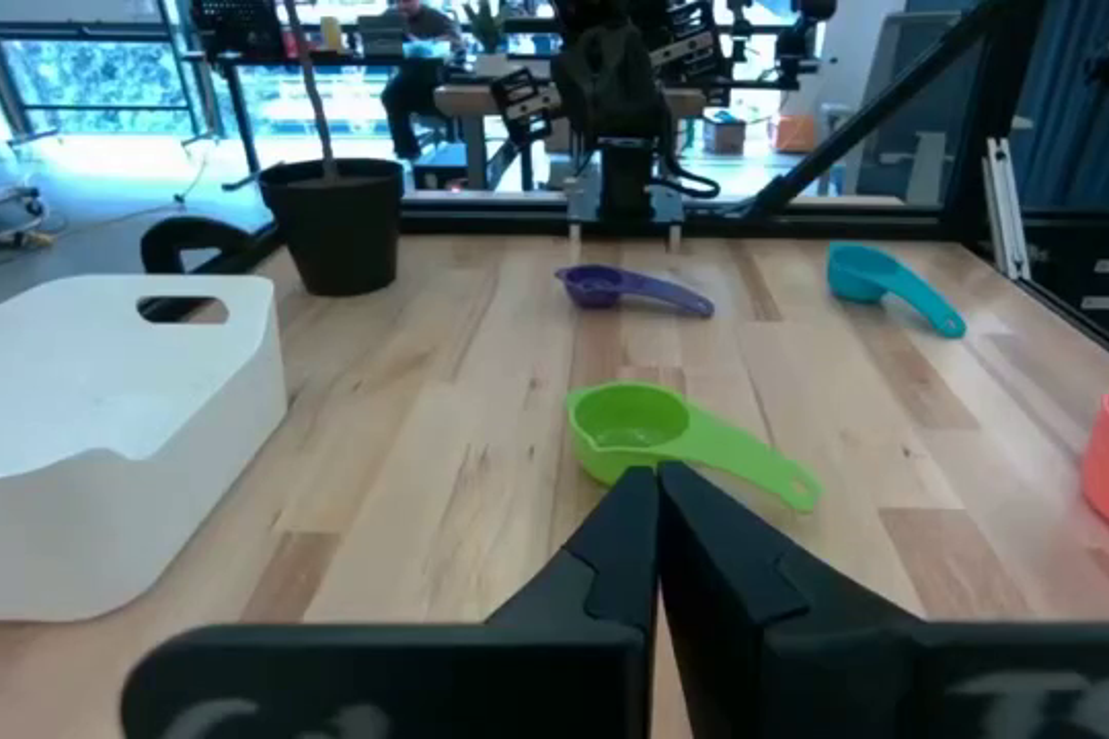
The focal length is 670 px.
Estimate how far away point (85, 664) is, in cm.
27.1
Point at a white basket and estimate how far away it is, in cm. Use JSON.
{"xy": [105, 411], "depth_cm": 41.0}
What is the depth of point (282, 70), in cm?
360.6
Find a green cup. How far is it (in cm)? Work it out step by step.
Location: (639, 428)
Edge pixels: (572, 425), (779, 454)
Size in pixels = sqrt((779 - 572)^2 + (454 - 425)^2) = 209 px
Physical size: about 11.2 cm
Distance = focal length * physical size / size in pixels = 670 * 11.2 / 209 = 35.9 cm
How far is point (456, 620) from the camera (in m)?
0.291
